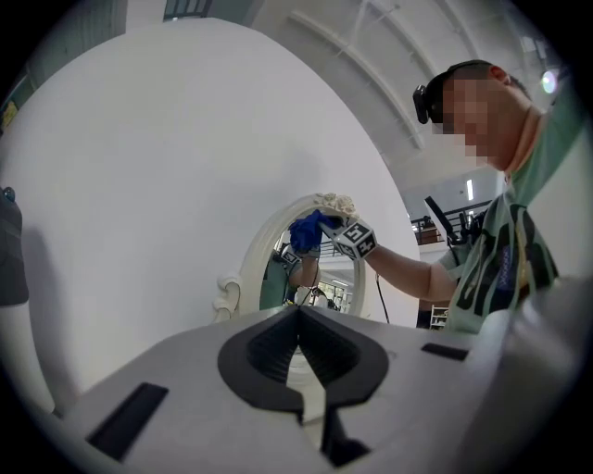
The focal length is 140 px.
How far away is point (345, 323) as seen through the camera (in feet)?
0.249

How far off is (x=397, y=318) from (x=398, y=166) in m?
5.384

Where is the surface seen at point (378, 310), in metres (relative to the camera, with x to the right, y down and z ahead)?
(0.436, 0.391, 0.637)

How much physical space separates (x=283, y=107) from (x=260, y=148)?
0.369 metres

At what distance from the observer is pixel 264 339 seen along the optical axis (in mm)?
67

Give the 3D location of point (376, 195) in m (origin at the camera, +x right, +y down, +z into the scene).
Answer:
(0.566, -0.298, 0.893)

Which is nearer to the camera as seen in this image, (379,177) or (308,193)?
(308,193)

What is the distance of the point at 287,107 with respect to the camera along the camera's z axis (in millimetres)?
565

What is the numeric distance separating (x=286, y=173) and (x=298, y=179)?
0.051 meters

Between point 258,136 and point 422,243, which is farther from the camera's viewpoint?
point 422,243

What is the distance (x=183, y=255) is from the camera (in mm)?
265

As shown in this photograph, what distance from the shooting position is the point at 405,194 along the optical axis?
14.287 ft

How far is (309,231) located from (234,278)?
0.248 metres

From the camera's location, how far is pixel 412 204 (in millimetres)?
4327

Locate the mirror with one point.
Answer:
[277,278]

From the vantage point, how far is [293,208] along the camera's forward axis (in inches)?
16.40

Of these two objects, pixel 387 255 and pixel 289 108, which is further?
pixel 289 108

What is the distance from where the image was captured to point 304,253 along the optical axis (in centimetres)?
44.6
